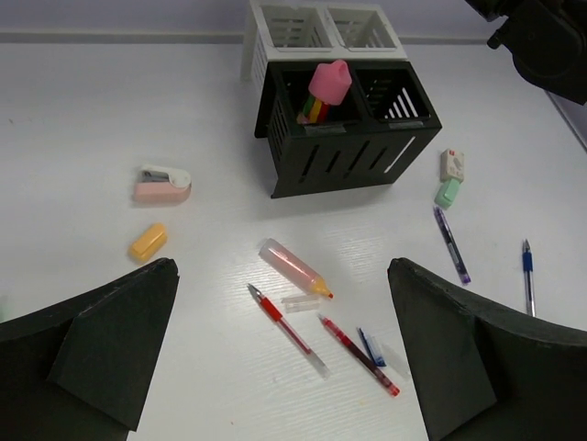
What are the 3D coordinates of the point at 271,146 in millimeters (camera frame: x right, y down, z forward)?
(-35, -109, 496)

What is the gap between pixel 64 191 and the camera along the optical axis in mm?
416

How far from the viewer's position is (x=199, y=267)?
414 mm

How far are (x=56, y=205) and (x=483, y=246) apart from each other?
0.562 meters

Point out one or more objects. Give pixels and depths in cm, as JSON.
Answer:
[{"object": "pink marker", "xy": [328, 83], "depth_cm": 38.4}, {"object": "white box", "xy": [321, 28], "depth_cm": 45.4}, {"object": "dark blue pen", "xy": [450, 243], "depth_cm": 50.3}, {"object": "orange-tipped marker", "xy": [293, 265], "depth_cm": 43.2}, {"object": "blue cap", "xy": [371, 347], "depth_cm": 41.7}, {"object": "pink stapler", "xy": [162, 184], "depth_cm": 42.3}]

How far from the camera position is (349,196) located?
50.5cm

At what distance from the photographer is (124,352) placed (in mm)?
106

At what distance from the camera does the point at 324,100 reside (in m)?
0.397

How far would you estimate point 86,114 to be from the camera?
46.7 centimetres

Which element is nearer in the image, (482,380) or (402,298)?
(482,380)

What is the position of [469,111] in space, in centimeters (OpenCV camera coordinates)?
(31.2, -20.5, 64.2)

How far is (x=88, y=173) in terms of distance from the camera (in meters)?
0.433

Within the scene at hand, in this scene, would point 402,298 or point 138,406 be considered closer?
point 138,406

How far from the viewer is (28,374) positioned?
6.9 centimetres

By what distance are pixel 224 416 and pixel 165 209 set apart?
0.241 m

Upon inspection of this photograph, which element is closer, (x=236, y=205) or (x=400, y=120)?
(x=400, y=120)

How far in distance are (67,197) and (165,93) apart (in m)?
0.199

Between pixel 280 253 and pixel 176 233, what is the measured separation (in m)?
0.125
